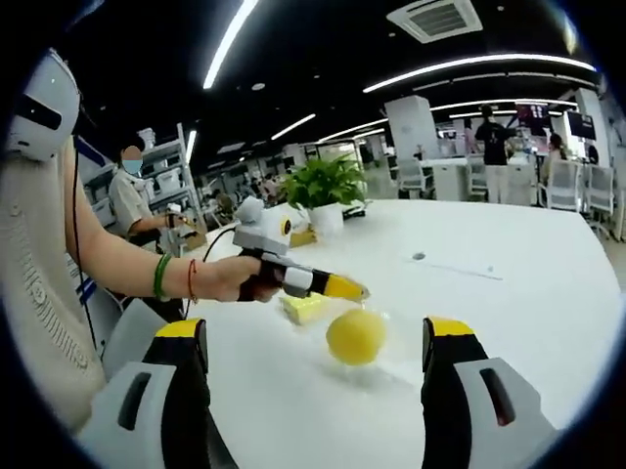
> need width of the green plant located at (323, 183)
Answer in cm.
It's about 18.1 centimetres across.
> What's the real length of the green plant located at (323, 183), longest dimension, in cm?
Looks like 34.5 centimetres.
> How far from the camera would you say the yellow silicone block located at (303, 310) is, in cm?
About 39.2 centimetres.
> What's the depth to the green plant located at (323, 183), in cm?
Close to 79.4 centimetres.
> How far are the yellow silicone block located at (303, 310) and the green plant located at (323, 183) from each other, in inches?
Straight line: 21.0 inches.
